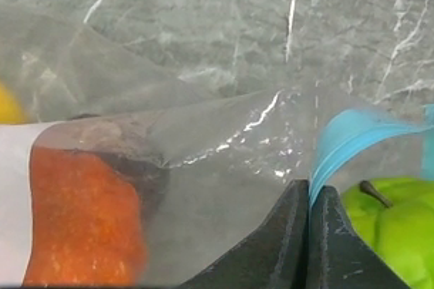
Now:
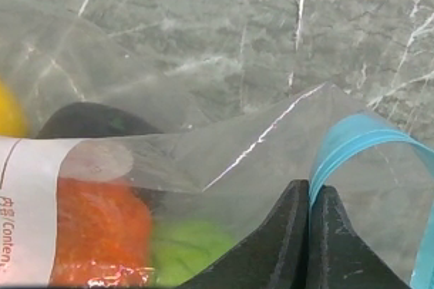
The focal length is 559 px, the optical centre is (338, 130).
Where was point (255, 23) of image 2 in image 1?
[247, 37]
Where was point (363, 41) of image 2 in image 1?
[349, 54]
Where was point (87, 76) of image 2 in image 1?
[88, 85]
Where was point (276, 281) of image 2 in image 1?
on the gripper
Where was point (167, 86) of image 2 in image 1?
[164, 95]
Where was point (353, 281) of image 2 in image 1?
on the gripper
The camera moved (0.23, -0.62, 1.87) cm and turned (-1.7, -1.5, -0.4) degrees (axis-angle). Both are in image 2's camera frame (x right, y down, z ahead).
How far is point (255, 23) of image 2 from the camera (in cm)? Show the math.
Match in image 1: (247, 37)
Lens distortion: small
With the camera's turn undone = (247, 37) rotated by (1.7, 1.5, 0.4) degrees = (262, 20)
Disparity in x = 262 - 255 = 7 px, too small to triangulate
Estimated depth: about 35.0 cm
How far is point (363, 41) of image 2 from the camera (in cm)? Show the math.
Match in image 1: (349, 54)
Lens distortion: small
With the camera's turn undone = (349, 54) rotated by (1.7, 1.5, 0.4) degrees = (364, 37)
Disparity in y = 37 - 41 = -4 px, too small to triangulate
Estimated depth: about 39.1 cm
